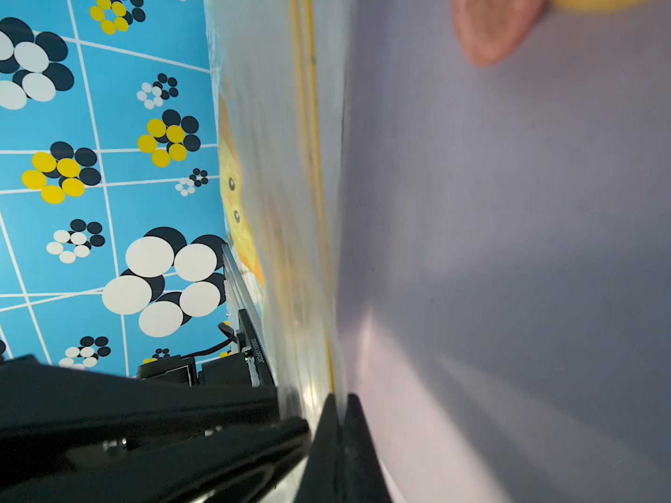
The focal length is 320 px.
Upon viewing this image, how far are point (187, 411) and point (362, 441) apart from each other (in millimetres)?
49

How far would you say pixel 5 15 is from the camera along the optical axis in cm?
39.0

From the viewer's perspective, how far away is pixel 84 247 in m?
0.53

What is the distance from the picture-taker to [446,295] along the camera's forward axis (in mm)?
89

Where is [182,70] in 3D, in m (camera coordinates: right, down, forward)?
(-0.251, -0.278, 0.495)

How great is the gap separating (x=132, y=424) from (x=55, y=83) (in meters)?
0.56

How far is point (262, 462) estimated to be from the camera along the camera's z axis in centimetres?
9.1

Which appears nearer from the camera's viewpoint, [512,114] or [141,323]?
[512,114]

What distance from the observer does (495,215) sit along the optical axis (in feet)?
0.23

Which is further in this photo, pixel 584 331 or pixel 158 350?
pixel 158 350

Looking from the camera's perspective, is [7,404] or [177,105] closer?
[7,404]

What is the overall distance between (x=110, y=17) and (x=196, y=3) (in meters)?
0.12

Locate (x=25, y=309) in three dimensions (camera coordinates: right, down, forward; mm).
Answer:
(-518, 90, 522)

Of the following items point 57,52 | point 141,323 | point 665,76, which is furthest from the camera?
point 141,323

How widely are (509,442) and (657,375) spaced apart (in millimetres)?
40

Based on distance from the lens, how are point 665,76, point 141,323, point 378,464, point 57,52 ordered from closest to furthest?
point 665,76 → point 378,464 → point 57,52 → point 141,323

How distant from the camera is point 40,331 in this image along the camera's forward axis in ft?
1.79

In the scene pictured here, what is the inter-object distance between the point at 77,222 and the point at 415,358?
61.0 cm

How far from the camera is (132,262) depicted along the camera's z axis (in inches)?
22.46

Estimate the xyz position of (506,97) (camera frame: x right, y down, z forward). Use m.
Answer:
(0.034, -0.029, 0.062)

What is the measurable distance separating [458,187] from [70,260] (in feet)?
2.15

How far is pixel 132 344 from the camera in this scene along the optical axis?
24.75 inches

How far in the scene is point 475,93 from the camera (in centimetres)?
6.6
